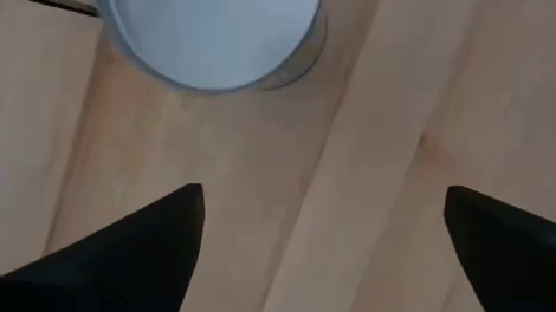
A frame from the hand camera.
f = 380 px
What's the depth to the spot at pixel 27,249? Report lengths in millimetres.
Roughly 244 millimetres.
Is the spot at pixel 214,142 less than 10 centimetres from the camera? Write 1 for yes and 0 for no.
0
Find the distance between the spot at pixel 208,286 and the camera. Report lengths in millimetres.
Around 236 millimetres.
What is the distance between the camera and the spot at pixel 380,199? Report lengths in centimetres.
Approximately 21.3 centimetres.
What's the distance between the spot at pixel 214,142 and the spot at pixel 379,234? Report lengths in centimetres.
I'd say 10.7 centimetres.
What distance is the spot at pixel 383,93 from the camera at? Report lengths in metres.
It's about 0.202 metres away.
